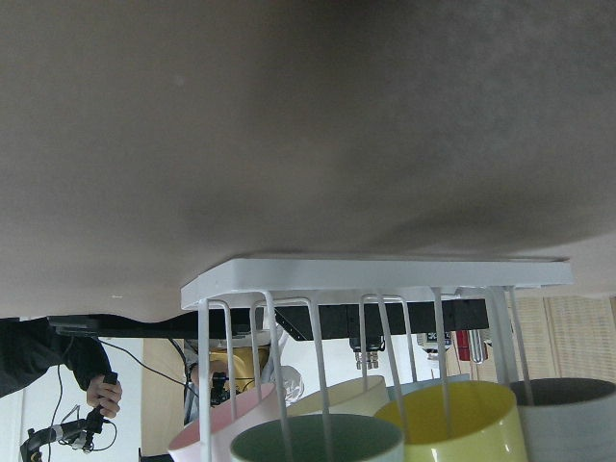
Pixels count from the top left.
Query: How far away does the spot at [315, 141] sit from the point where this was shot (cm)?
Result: Around 8.3 cm.
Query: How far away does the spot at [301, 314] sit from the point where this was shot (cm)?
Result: Around 59.9 cm.
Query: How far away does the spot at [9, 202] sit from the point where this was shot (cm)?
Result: Around 10.5 cm.
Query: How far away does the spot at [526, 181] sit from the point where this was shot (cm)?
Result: Around 11.6 cm.
